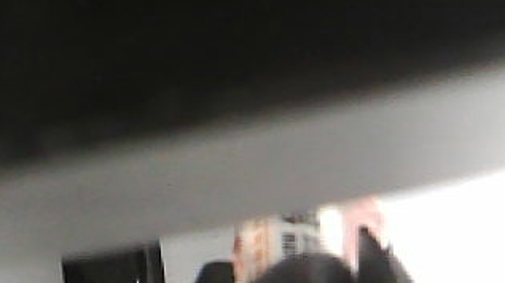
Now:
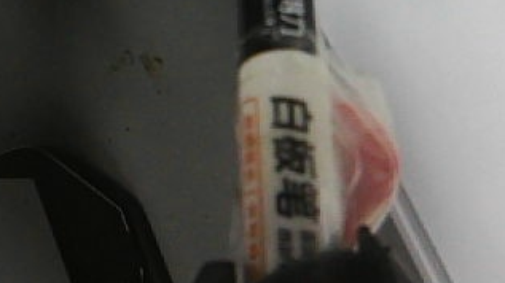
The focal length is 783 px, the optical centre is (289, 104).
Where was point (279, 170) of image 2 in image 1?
moved
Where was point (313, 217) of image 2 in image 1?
moved
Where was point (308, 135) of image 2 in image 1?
moved
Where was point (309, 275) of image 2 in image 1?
on the gripper
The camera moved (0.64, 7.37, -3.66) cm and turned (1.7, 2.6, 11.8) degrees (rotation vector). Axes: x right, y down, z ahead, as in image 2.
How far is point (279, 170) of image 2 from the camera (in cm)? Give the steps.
Match in image 1: it moved, so can't triangulate
Depth ~ 12.1 cm
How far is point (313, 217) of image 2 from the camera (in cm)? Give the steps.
Match in image 1: it moved, so can't triangulate
Depth ~ 11.8 cm
